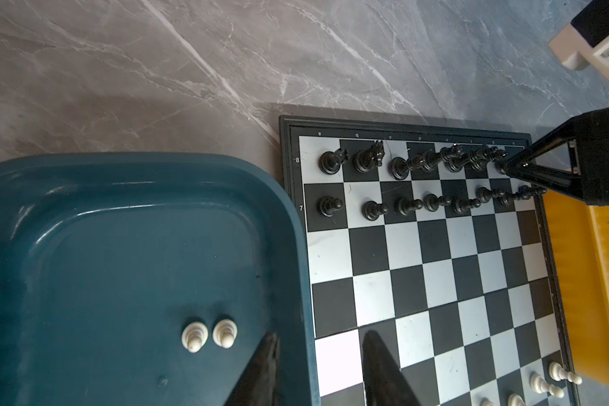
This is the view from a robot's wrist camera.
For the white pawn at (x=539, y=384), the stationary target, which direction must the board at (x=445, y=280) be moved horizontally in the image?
right
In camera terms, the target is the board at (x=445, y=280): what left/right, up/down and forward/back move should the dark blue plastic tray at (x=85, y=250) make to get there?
right 260 millimetres; down 44 millimetres; forward 86 millimetres
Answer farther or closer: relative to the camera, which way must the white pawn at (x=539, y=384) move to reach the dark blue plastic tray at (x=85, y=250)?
closer
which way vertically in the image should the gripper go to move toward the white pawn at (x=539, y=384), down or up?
down
